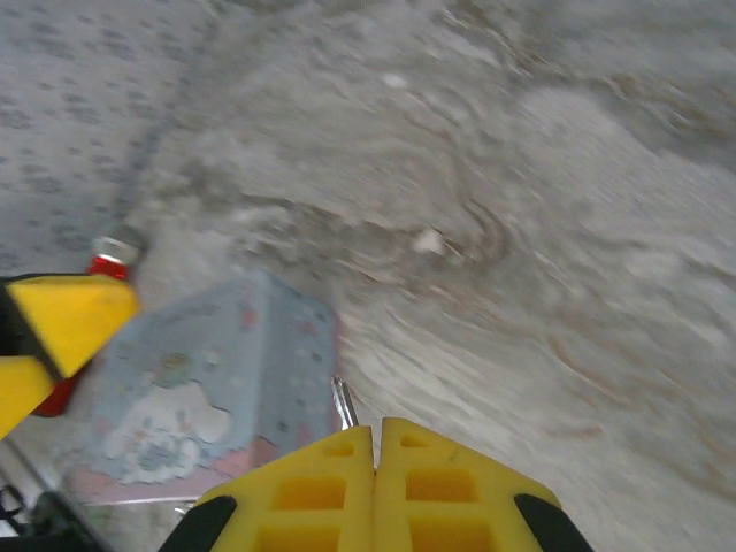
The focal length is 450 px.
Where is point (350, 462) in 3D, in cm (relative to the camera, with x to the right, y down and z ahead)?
(-0.3, 3.1, 7.4)

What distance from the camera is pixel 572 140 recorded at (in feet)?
0.906

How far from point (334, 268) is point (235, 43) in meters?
0.484

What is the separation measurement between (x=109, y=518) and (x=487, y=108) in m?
0.463

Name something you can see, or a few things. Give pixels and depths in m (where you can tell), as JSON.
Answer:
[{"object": "red tube", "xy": [104, 263], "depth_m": 0.516}, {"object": "key", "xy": [343, 403]}, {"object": "tin", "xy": [194, 392], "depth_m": 0.269}]

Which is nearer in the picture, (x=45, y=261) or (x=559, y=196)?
(x=559, y=196)

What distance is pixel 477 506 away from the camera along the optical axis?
0.061m

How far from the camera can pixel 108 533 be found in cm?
38.3

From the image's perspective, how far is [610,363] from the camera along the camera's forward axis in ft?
0.712

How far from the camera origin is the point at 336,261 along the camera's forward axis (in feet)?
1.158

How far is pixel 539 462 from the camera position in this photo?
21.8cm

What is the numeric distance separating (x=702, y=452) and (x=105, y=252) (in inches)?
22.09

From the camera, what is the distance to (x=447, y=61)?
37.1cm

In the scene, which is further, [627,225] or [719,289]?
[627,225]

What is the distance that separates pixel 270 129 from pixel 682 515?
0.470 m

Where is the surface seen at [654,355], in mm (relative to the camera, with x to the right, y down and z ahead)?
(133, 37, 207)

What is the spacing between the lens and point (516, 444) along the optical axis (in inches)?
8.92

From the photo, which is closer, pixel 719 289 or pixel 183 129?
pixel 719 289
